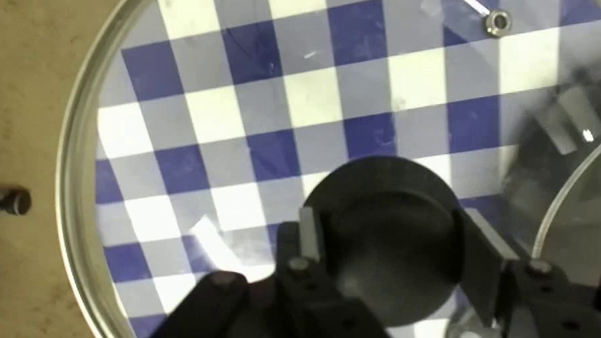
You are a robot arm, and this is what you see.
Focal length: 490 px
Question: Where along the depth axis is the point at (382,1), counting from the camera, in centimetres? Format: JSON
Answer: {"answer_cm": 35.8}

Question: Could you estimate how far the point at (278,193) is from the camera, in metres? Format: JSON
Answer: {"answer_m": 0.427}

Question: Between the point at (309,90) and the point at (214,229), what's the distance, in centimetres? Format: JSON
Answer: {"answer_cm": 15.7}

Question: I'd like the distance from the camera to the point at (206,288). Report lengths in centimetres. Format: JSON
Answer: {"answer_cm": 11.2}

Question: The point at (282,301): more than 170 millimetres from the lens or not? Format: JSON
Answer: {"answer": false}

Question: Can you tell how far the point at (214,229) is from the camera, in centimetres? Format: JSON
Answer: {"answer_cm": 44.6}

